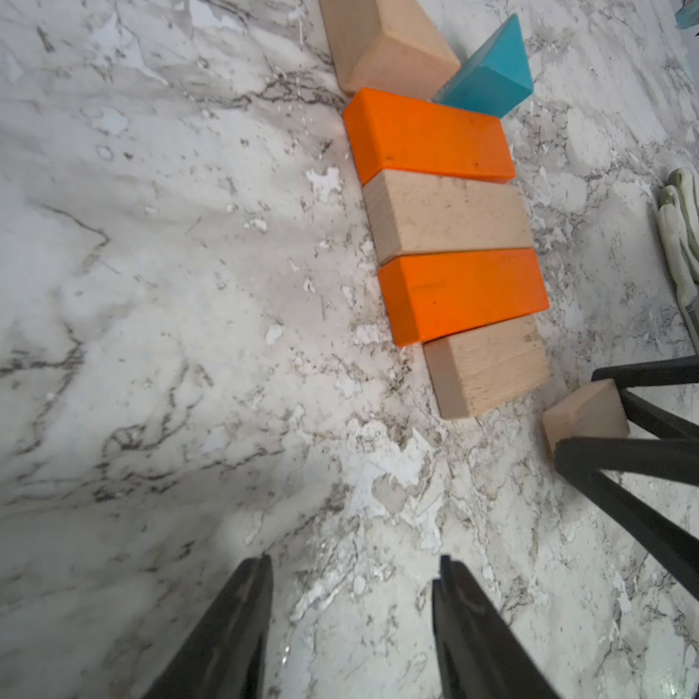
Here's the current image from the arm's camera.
Query: fingertips to the teal triangle located at [488, 71], full move in tool frame pls
(A) right by 6.1 cm; down by 10.9 cm; forward by 13.9 cm
(B) right by 6.1 cm; up by 10.9 cm; forward by 13.9 cm
(C) left by 6.1 cm; down by 10.9 cm; forward by 13.9 cm
(D) left by 6.1 cm; up by 10.9 cm; forward by 13.9 cm
Result: B
Query: In end-effector terms, how much left/right and up/down until the tool tip points at the tan bar located at [449, 217]?
(A) right by 4.1 cm; up by 5.9 cm
(B) left by 4.1 cm; up by 5.9 cm
(C) left by 4.1 cm; down by 5.9 cm
(D) right by 4.1 cm; down by 5.9 cm
Result: A
Query: Advance the TCP 20 cm along its approach direction: would it remain short of the orange bar located at [427, 136]?
(A) No
(B) Yes
Result: A
Query: How far must the end effector travel sideways and vertically to aim directly at the tan triangle located at [384, 40]?
(A) right by 1.3 cm; up by 11.3 cm
(B) right by 1.3 cm; down by 11.3 cm
Result: A
Query: Give me the side offset to the orange bar located at [427, 136], measured from the fingertips.
(A) left by 3.2 cm
(B) right by 3.2 cm
Result: B
Query: What's the remaining forward stroke to the tan rectangle?
(A) 1.7 cm
(B) 7.0 cm
(C) 0.8 cm
(D) 3.4 cm
Result: B
Query: In the photo, does the tan rectangle appear to the left of the hand?
(A) No
(B) Yes
Result: A
